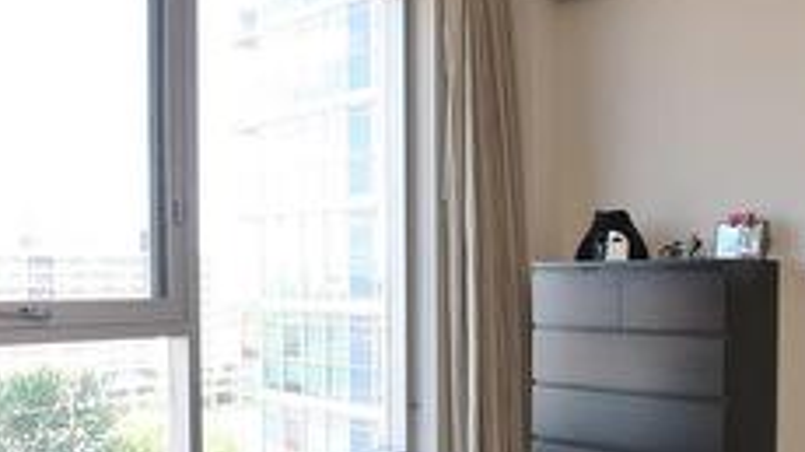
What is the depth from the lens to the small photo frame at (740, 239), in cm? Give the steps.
Edge pixels: (714, 239), (767, 239)
Actual size across the view ≈ 20.2 cm
Size in pixels = 767 - 714 = 53 px
Focal length ≈ 850 px
Distance = focal length × actual size / size in pixels = 850 × 20.2 / 53 = 324.0 cm
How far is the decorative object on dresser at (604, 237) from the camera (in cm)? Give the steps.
Edge pixels: (574, 252), (648, 252)
Actual size across the view ≈ 30.3 cm
Size in pixels = 648 - 574 = 74 px
Distance = focal length × actual size / size in pixels = 850 × 30.3 / 74 = 348.0 cm
